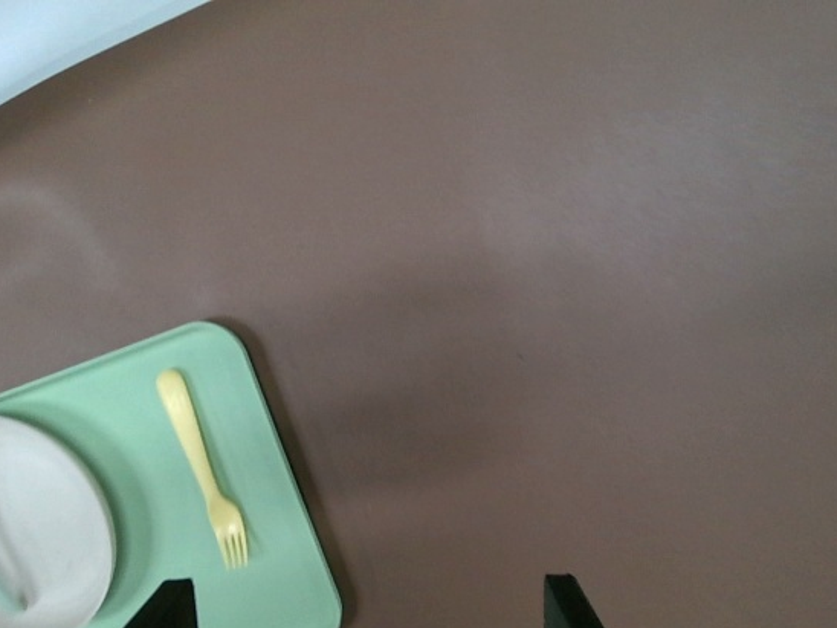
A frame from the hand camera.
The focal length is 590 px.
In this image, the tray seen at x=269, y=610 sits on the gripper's left.
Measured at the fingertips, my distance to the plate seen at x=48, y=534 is 440 millimeters.
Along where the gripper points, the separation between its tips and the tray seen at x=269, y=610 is 285 millimeters.
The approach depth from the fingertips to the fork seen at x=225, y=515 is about 284 millimeters.
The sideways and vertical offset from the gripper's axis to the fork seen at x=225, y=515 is 129 millimeters left and 87 millimeters down.
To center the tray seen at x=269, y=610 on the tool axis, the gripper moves 98 millimeters left and 165 millimeters down.
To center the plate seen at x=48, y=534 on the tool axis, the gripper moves 287 millimeters left and 114 millimeters down.
